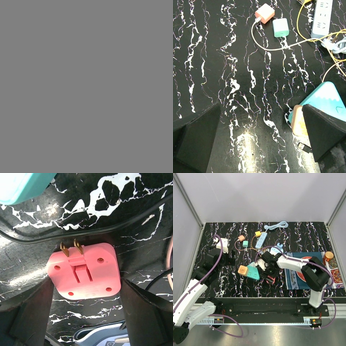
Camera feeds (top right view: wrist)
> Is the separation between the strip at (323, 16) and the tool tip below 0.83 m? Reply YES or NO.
YES
